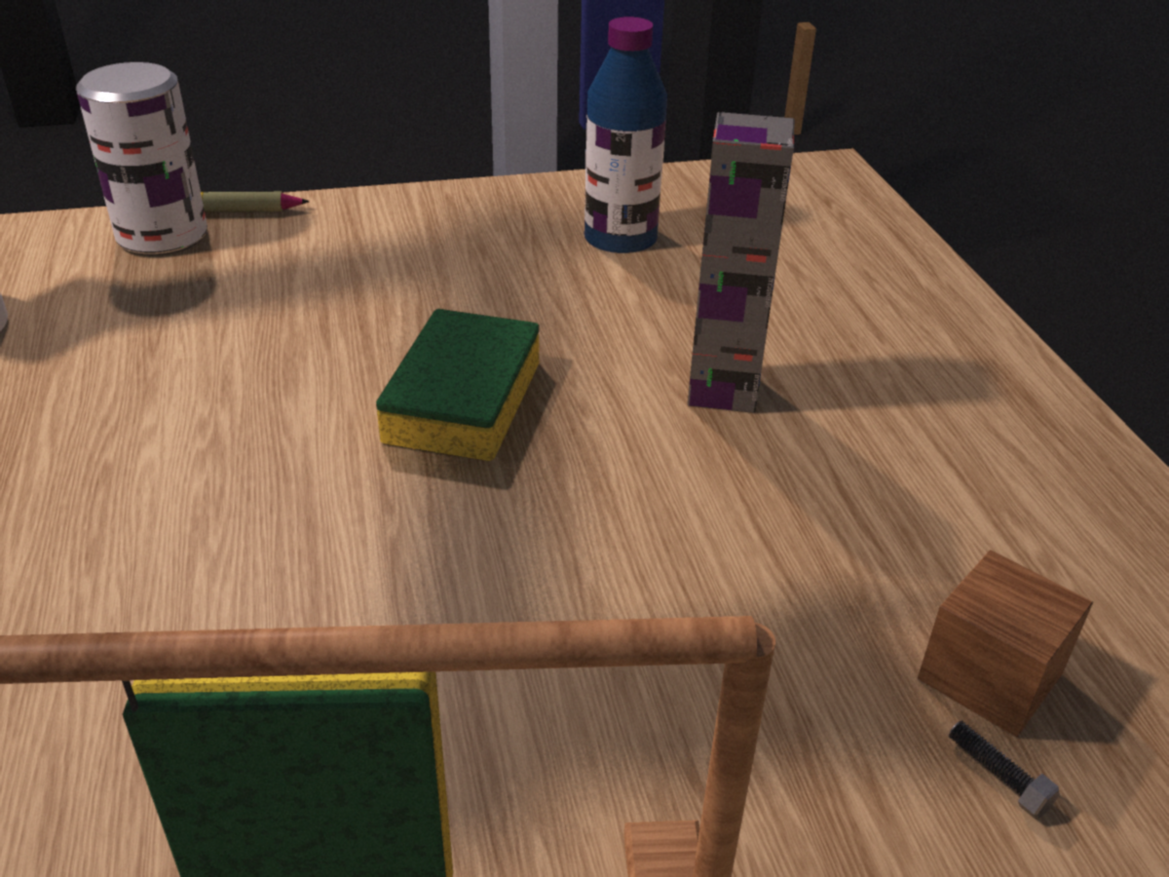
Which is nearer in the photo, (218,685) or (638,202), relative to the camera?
(218,685)

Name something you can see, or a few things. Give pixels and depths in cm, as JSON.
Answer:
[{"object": "sponge", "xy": [459, 384], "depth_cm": 65.7}, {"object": "marker", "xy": [248, 202], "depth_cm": 87.5}]

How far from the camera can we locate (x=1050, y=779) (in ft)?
1.605

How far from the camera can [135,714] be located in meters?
0.275

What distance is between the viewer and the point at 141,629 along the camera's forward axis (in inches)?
21.43

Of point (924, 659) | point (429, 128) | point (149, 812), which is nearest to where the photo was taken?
point (149, 812)

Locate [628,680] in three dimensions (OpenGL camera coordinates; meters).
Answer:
(0.021, -0.113, -0.526)

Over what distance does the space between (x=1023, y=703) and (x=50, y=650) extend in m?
0.398

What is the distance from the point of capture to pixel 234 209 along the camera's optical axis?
0.878 m

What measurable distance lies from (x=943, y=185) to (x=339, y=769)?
2850 mm

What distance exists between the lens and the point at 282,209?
2.894 feet

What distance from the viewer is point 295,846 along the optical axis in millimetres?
312

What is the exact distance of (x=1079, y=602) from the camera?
504mm

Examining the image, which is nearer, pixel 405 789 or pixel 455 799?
pixel 405 789

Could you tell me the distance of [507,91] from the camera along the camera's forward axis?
239.8 centimetres

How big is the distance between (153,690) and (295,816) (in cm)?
5.4

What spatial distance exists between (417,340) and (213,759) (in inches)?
16.91

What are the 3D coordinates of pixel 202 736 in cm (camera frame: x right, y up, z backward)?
(-9.5, -7.4, -28.1)
